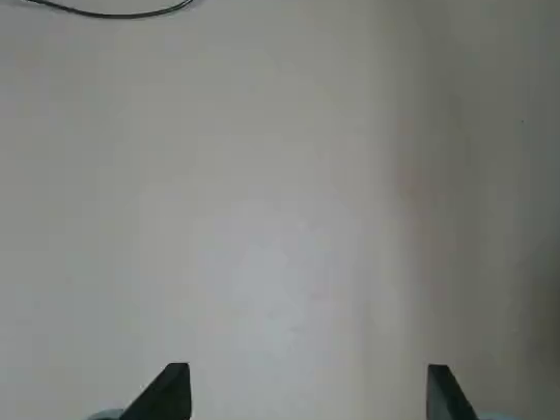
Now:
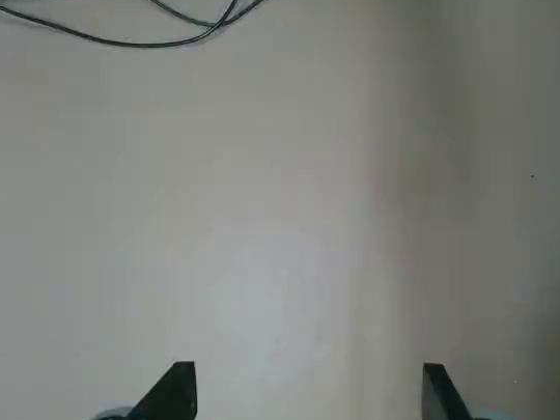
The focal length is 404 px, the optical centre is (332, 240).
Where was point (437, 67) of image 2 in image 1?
[419, 18]
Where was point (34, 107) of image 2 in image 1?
[31, 84]
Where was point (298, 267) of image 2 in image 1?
[292, 225]
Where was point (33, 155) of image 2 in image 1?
[33, 130]
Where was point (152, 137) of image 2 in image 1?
[145, 106]
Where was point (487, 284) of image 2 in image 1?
[482, 233]
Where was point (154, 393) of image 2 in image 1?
on the gripper
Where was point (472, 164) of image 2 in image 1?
[460, 113]
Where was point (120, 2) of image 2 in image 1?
out of view
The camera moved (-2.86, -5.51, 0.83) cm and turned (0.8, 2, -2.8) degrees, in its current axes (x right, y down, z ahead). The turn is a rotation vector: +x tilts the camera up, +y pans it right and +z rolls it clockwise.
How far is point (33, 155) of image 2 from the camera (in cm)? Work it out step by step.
Match in image 1: (33, 130)
Lens distortion: small
Without the rotation = (33, 130) rotated by (-0.8, -2, 2.8) degrees = (18, 118)
Shift in y = 118 - 155 = -37 px
Pixels from centre = 118 - 240 = -122 px
Depth = (focal length * move down - pixels from centre * move ahead) / shift = (404 * (-5.51) - (-122) * 0.83) / (-37) = (-2226.04 - (-101.26)) / (-37) = -2124.78 / (-37) = 57.4 cm
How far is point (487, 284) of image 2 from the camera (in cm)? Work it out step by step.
Match in image 1: (482, 233)
Lens distortion: small
Without the rotation = (482, 233) rotated by (-0.8, -2, 2.8) degrees = (466, 246)
Shift in y = 246 - 284 = -38 px
Pixels from centre = 246 - 240 = 6 px
Depth = (focal length * move down - pixels from centre * move ahead) / shift = (404 * (-5.51) - 6 * 0.83) / (-38) = (-2226.04 - 4.98) / (-38) = -2231.02 / (-38) = 58.7 cm
